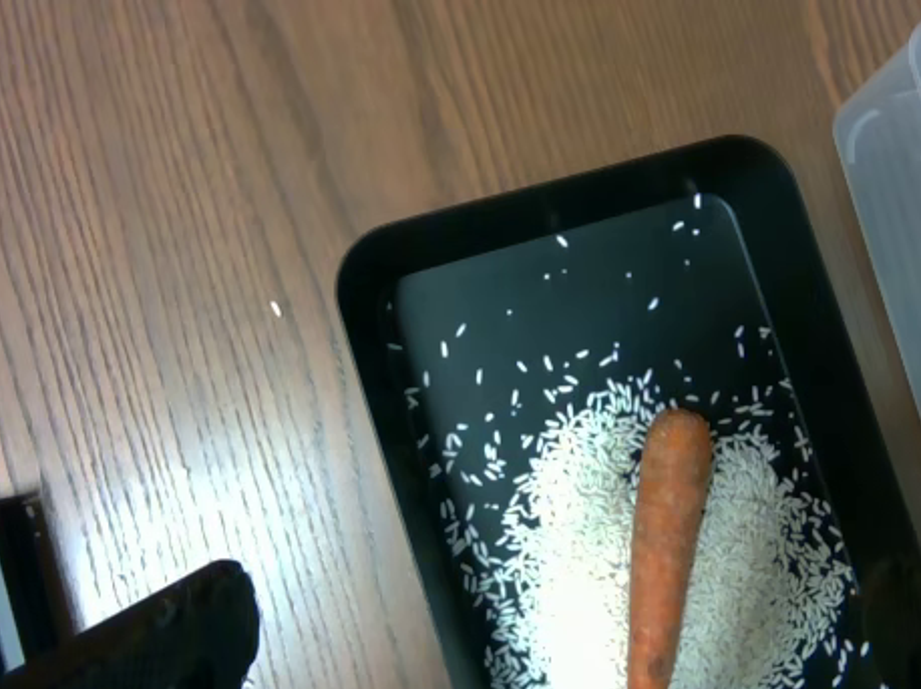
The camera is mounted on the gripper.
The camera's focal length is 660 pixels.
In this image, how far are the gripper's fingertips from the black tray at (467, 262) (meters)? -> 0.204
